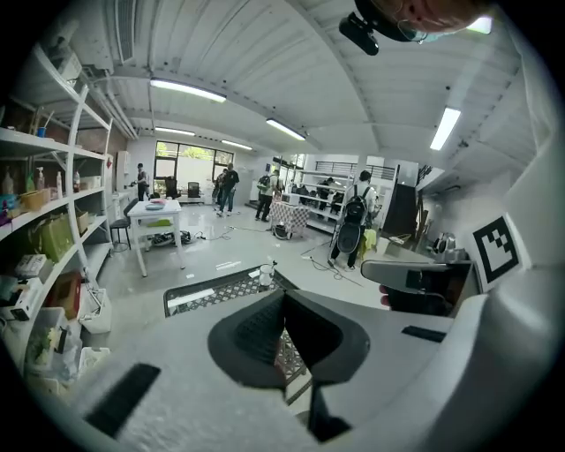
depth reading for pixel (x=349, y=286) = 171 centimeters.
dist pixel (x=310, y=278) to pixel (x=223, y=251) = 145 centimeters.
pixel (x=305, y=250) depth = 268 centimeters.
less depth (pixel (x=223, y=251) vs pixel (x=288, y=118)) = Pixel (x=223, y=251).
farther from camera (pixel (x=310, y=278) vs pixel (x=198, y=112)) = Pixel (x=198, y=112).
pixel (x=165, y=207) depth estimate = 130 centimeters.
